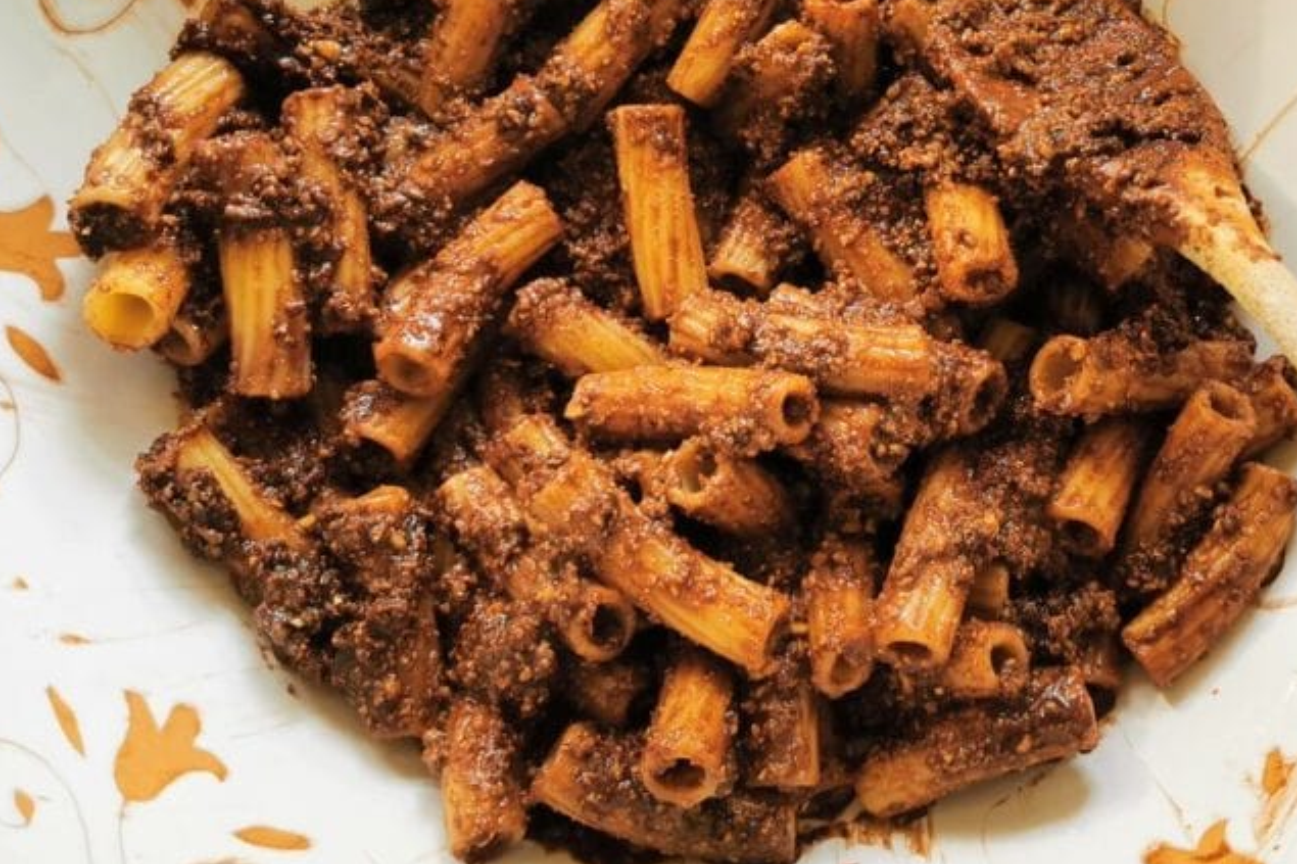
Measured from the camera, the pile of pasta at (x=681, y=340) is 0.48m away.
